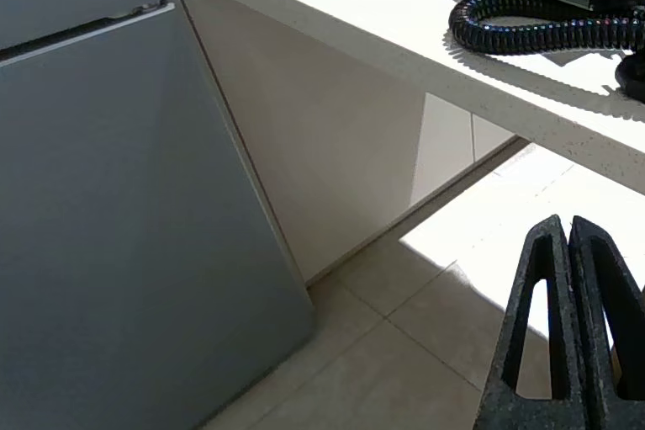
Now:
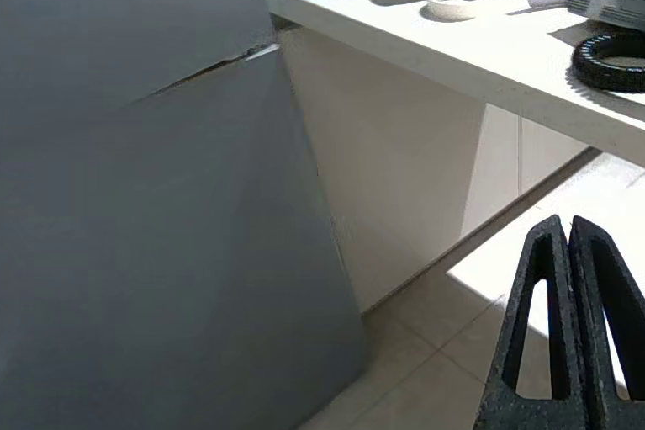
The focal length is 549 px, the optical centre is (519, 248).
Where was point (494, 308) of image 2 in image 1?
[445, 276]
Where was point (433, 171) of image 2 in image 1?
[375, 137]
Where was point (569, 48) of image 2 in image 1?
[452, 7]
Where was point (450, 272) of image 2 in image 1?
[402, 239]
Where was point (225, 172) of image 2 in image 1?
[130, 138]
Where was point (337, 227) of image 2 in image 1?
[271, 195]
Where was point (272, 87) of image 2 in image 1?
[175, 50]
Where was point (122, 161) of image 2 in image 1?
[6, 127]
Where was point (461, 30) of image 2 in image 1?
out of view
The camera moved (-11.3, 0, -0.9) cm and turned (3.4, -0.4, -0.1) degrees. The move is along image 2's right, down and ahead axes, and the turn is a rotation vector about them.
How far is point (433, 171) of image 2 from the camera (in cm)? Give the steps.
Same point in image 1: (375, 137)
Lens distortion: small
Without the rotation = (375, 137) rotated by (-3.4, 0.4, 0.1) degrees = (381, 170)
Shift in x = 381 - 433 = -52 px
Pixels from centre = 381 - 519 = -138 px
Depth = (focal length * move right - pixels from centre * move ahead) / shift = (549 * (-11.3) - (-138) * (-0.9)) / (-52) = (-6203.7 - 124.2) / (-52) = -6327.9 / (-52) = 121.7 cm
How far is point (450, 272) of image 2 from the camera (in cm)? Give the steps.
Same point in image 1: (402, 239)
Lens distortion: small
Without the rotation = (402, 239) rotated by (-3.4, 0.4, 0.1) degrees = (406, 271)
Shift in x = 406 - 450 = -44 px
Pixels from centre = 406 - 519 = -113 px
Depth = (focal length * move right - pixels from centre * move ahead) / shift = (549 * (-11.3) - (-113) * (-0.9)) / (-44) = (-6203.7 - 101.7) / (-44) = -6305.4 / (-44) = 143.3 cm
